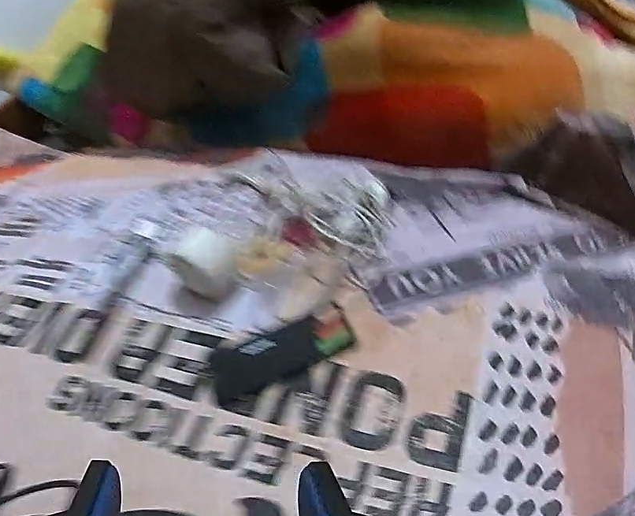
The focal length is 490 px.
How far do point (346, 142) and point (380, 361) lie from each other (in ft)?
0.874

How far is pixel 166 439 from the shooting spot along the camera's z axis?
0.210 metres

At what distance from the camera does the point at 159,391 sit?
231 millimetres

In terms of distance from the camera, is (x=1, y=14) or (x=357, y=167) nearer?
(x=357, y=167)

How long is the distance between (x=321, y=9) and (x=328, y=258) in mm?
335

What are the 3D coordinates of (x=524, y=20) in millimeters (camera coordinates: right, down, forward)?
(224, -251, 428)

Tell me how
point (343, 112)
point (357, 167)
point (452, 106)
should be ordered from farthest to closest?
point (343, 112) → point (452, 106) → point (357, 167)

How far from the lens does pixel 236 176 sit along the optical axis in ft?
1.212

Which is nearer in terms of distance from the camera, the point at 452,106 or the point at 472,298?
the point at 472,298

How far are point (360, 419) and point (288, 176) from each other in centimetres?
20.3

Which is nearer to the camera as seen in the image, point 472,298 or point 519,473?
point 519,473

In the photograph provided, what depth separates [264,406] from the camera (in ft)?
0.729

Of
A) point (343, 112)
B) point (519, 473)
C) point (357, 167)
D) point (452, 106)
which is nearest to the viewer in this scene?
point (519, 473)

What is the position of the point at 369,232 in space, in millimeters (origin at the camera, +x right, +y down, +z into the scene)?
(33, -17, 307)

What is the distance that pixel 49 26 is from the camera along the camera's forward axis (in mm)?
1269

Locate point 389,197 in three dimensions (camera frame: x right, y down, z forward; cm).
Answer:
(5.1, -4.3, 33.5)

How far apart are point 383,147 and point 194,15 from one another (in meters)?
0.198

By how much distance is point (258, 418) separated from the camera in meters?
0.217

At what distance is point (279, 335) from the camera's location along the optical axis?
0.787 ft

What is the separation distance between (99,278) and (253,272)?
106mm

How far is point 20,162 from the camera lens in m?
0.600

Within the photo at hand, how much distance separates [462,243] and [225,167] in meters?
0.193

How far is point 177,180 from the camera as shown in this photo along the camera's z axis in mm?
379
